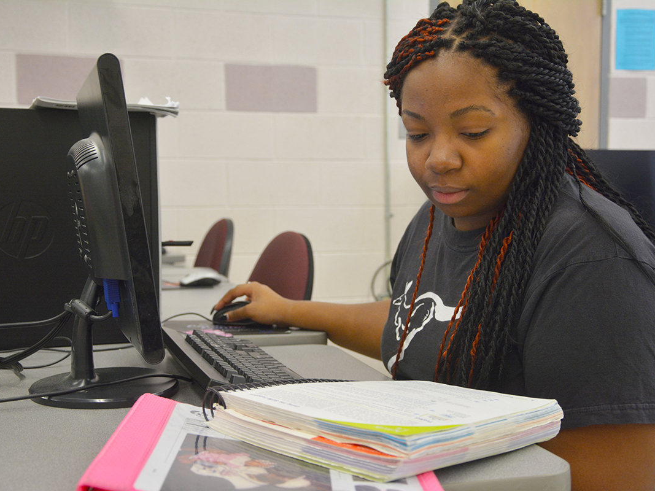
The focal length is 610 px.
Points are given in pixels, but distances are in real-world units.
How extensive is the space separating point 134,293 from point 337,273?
2.78 m

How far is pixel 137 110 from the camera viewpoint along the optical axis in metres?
1.14

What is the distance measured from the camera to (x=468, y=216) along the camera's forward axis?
928 mm

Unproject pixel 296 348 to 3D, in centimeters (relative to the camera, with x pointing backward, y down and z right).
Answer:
(-116, 20, -6)

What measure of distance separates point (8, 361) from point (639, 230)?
0.91 meters

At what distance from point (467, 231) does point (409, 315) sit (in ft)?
0.55

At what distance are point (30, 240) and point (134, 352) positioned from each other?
28 cm

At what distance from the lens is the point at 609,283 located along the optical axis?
27.7 inches

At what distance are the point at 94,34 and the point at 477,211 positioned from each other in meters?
2.74

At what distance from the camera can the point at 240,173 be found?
327 centimetres

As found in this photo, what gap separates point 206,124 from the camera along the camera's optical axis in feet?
10.5

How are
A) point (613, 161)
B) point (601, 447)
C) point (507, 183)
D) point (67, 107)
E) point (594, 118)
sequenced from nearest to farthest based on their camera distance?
1. point (601, 447)
2. point (507, 183)
3. point (67, 107)
4. point (613, 161)
5. point (594, 118)

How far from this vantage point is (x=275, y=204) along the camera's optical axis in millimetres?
3326

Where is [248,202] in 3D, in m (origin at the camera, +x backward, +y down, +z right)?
(-3.29, -0.23, -0.42)

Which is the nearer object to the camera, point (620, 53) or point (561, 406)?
point (561, 406)

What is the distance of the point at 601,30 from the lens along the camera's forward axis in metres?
3.16

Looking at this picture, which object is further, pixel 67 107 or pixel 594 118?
pixel 594 118

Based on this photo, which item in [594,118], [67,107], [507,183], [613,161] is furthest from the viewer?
[594,118]

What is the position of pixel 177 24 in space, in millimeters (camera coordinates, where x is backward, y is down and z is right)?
(-3111, -1119, -763)

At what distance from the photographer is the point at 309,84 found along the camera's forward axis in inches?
131

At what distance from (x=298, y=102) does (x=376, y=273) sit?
1.04 m

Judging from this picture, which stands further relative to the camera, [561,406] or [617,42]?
[617,42]

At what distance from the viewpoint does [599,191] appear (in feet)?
3.04
